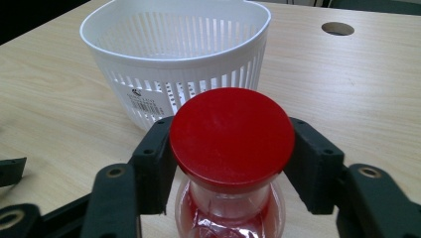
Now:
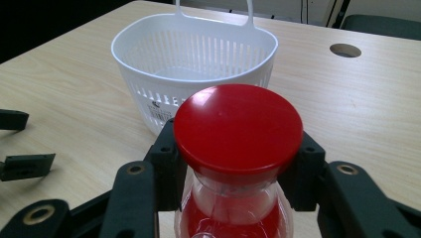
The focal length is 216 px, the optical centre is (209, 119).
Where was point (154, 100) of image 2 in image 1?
[134, 87]
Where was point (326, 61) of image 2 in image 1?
[319, 41]
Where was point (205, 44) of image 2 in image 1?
[189, 25]
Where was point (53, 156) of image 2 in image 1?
[24, 160]
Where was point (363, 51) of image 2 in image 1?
[356, 28]
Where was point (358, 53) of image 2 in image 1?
[351, 30]
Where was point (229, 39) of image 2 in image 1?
[216, 16]
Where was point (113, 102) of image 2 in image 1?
[93, 97]
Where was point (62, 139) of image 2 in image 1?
[35, 141]
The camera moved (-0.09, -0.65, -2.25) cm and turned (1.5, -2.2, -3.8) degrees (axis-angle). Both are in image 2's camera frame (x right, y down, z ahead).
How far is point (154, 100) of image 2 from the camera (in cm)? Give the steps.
Same point in image 1: (134, 87)
Lens distortion: small
With the camera's turn undone = (134, 87) rotated by (-1.5, 2.2, 3.8) degrees = (145, 89)
Disparity in y = 89 - 100 = -11 px
Pixels from centre = 89 - 119 = -30 px
Depth = (focal length * move down - pixels from centre * move ahead) / disparity = (216 * (-0.65) - (-30) * (-2.25)) / (-11) = (-140.4 - 67.5) / (-11) = -207.9 / (-11) = 18.9 cm
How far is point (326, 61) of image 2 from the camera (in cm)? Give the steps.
Same point in image 1: (319, 41)
Lens distortion: small
With the camera's turn undone = (319, 41) rotated by (-1.5, 2.2, 3.8) degrees = (333, 54)
Disparity in x = 333 - 326 = 7 px, too small to triangulate
Depth ≈ 35.1 cm
